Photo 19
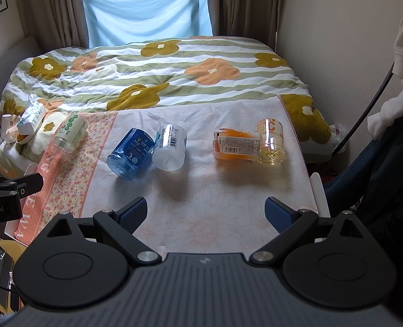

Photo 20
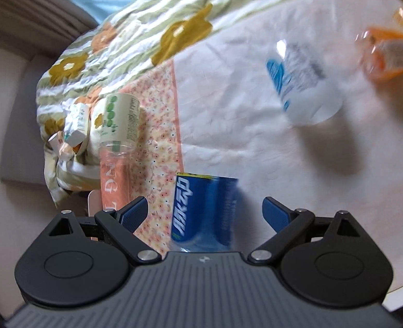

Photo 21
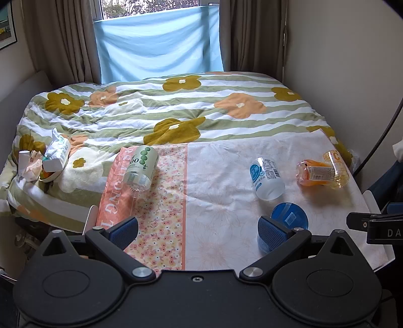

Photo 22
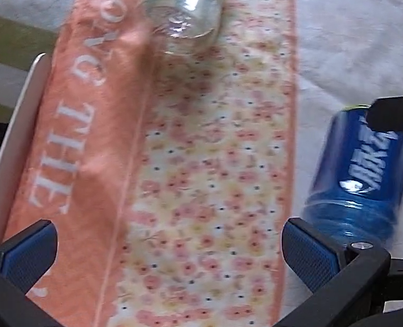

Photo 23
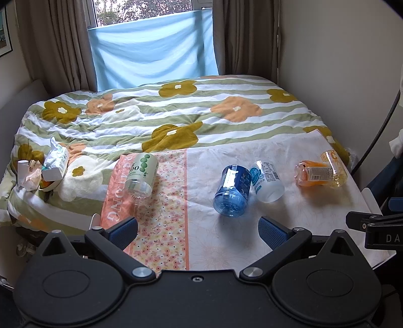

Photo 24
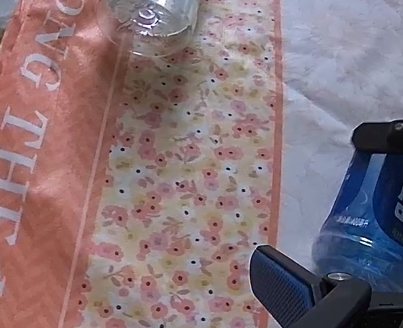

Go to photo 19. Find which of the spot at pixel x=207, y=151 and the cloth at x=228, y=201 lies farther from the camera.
The spot at pixel x=207, y=151
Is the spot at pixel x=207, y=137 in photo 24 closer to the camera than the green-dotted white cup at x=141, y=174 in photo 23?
Yes
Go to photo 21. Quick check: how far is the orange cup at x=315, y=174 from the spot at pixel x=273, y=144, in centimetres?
16.7 centimetres
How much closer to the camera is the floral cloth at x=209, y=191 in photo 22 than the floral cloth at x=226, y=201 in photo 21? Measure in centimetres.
10.5 centimetres
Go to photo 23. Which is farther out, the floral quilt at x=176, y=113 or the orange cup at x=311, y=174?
The floral quilt
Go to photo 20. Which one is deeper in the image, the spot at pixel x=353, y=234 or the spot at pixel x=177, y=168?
The spot at pixel x=177, y=168
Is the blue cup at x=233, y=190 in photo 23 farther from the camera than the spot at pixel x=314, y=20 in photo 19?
No
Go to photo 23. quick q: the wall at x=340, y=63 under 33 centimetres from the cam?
No
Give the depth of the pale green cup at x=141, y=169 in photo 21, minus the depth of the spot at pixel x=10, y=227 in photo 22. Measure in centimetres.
13.4 centimetres
